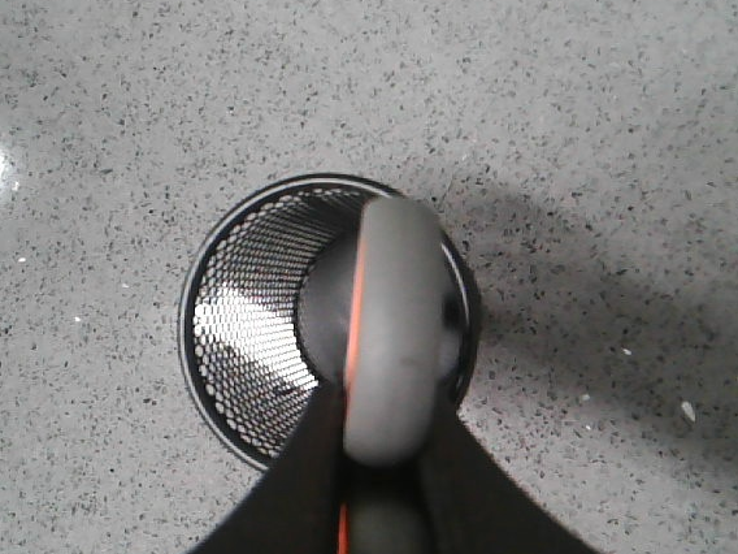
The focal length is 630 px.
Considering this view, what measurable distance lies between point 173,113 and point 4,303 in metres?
0.127

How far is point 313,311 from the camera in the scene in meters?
0.281

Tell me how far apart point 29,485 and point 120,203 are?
14.2cm

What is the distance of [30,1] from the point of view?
326 millimetres

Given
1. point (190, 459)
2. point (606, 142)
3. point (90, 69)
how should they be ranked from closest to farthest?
point (606, 142) < point (190, 459) < point (90, 69)

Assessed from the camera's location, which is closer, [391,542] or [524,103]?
[391,542]

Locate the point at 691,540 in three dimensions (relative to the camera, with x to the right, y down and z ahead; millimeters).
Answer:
(123, 100, 247)

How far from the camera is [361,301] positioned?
0.275 ft

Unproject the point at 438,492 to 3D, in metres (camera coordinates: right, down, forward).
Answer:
(0.008, 0.026, 0.078)

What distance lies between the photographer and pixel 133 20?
312 mm

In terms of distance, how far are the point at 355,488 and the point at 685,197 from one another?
0.216 metres

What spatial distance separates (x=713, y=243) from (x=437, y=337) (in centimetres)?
21.2

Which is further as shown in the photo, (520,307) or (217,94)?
(217,94)

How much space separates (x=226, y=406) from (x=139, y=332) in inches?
5.00

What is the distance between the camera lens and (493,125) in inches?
10.68

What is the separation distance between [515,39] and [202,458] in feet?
0.758

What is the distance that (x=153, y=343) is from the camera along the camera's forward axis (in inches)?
11.85

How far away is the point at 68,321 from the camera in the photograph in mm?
312

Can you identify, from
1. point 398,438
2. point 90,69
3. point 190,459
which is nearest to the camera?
point 398,438

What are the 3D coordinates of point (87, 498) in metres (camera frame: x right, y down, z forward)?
(-0.131, 0.103, 0.305)

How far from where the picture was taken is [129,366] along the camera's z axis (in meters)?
0.303

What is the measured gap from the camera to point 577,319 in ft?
0.853

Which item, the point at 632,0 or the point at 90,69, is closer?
the point at 632,0
